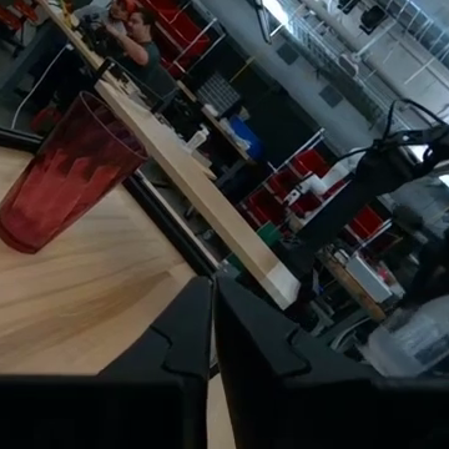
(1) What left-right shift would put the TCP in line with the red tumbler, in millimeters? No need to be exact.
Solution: left: 88
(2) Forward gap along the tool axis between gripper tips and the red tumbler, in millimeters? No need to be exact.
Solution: 273
